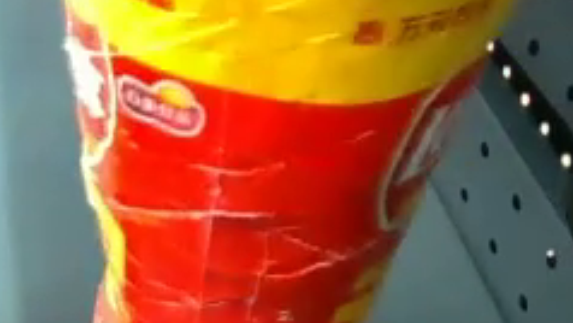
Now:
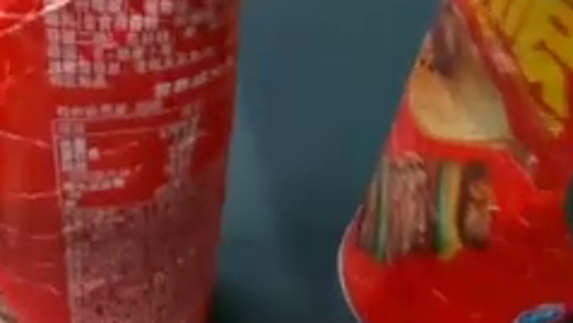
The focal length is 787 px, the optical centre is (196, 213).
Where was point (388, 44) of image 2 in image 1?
hidden
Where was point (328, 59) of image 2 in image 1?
hidden
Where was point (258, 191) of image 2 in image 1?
out of view
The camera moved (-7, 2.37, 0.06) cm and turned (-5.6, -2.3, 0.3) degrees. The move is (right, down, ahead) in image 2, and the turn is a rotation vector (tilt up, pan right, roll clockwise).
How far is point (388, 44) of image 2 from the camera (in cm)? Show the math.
In image 1: hidden, so can't triangulate
Depth ≈ 32.0 cm
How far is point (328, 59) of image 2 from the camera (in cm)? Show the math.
In image 1: hidden, so can't triangulate
Depth ≈ 31.3 cm
